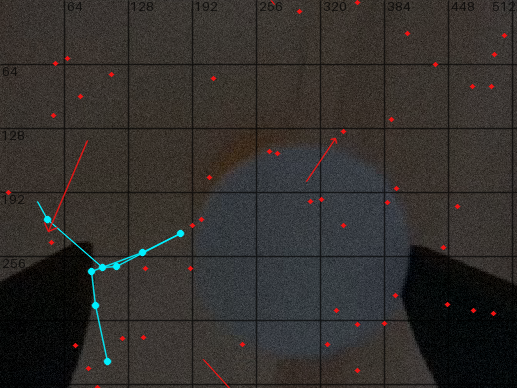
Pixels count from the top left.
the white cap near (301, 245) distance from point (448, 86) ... 9.9 cm
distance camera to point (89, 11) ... 14.7 cm
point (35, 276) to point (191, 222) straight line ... 8.5 cm
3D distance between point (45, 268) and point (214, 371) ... 10.8 cm
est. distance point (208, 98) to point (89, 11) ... 4.5 cm
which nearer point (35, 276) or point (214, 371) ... Point (35, 276)
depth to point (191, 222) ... 16.6 cm
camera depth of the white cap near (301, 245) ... 10.2 cm
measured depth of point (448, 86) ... 17.1 cm
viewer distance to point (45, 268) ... 8.6 cm
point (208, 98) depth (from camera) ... 15.9 cm
